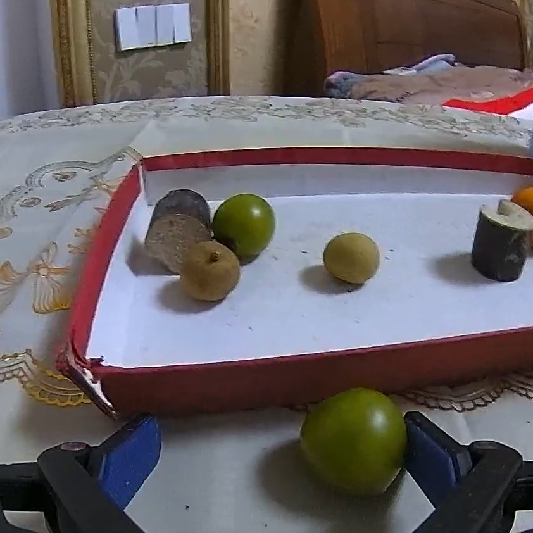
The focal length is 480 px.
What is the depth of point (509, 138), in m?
0.511
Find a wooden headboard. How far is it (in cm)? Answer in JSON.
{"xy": [374, 12], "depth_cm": 119.1}
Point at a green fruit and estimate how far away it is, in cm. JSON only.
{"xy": [353, 438], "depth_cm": 13.4}
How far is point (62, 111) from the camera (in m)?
0.567
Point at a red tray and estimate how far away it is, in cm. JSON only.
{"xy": [293, 335], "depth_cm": 21.0}
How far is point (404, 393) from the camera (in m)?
0.181
